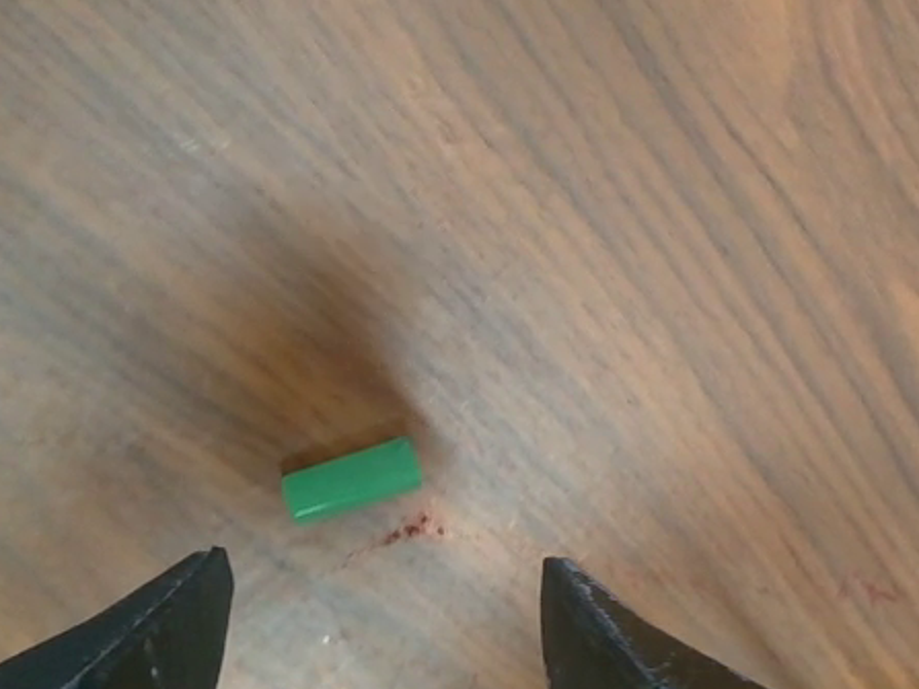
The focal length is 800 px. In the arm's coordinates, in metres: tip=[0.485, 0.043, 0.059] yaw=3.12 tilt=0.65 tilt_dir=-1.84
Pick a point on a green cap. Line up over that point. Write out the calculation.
Green cap: pixel (352, 482)
Going straight down, the gripper lands at: (358, 515)
Gap right in the picture ≈ -0.001 m
Gap up in the picture ≈ 0.008 m
Picture right, in the arm's axes = (cos(yaw), sin(yaw)) = (cos(3.12), sin(3.12)) = (-1.000, 0.022)
Picture up, in the arm's axes = (-sin(yaw), cos(yaw)) = (-0.022, -1.000)
Move = gap right × picture right + gap up × picture up = -0.001 × (-1.000, 0.022) + 0.008 × (-0.022, -1.000) = (0.001, -0.008) m
Target = tip + move = (0.485, 0.043) + (0.001, -0.008) = (0.486, 0.035) m
Length of the move = √(0.001² + (-0.008)²) = 0.008 m
Lined up before the move (within 0.02 m)? 0.008 < 0.02, so yes
